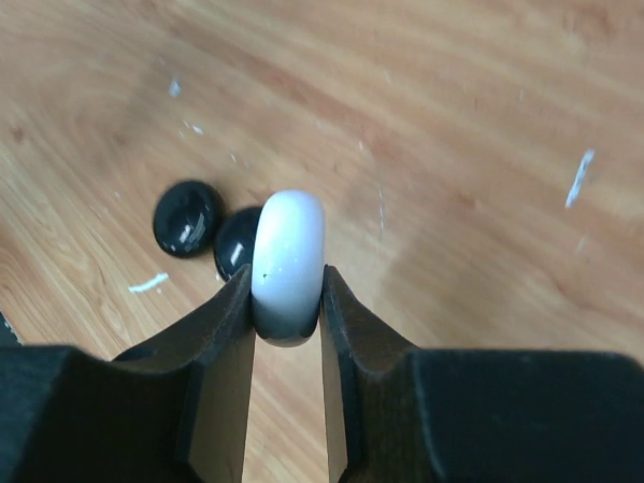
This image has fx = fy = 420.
fingers to the white round charging case at pixel (x=287, y=257) how far
(A) 2 centimeters
(B) 4 centimeters
(C) 1 centimeter
(D) 8 centimeters
(B) 4 centimeters
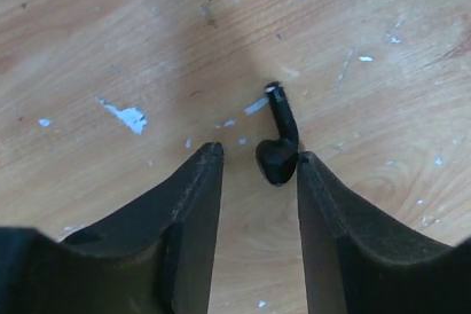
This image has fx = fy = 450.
fingers to the black earbud at pixel (x=282, y=135) how far
(Unit: cm) Round it.
1 centimeter
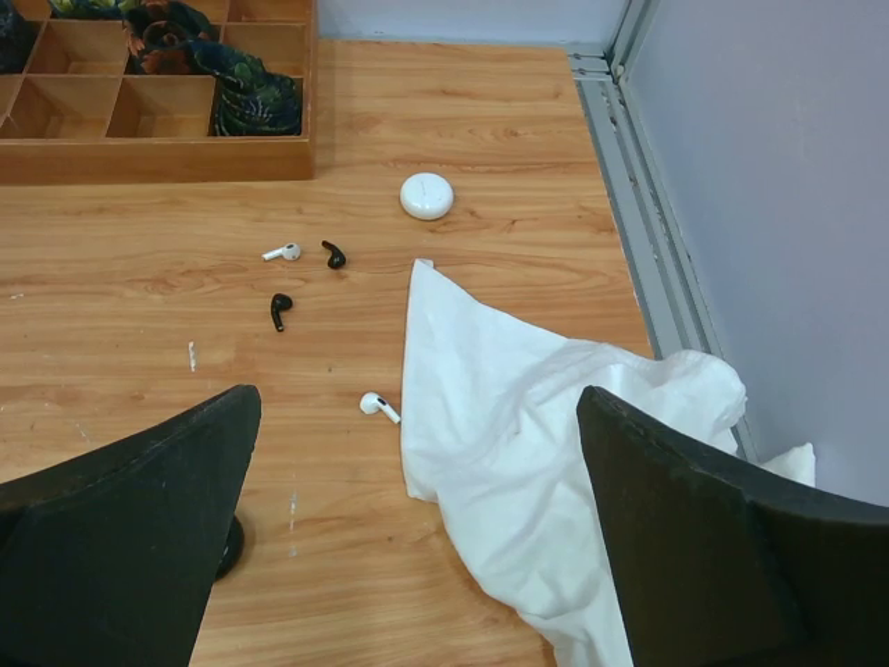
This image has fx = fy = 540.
fingers to the white earbud at pixel (x=279, y=253) how far
(A) 216 centimeters
(B) 36 centimeters
(C) 119 centimeters
(D) 65 centimeters
(B) 36 centimeters
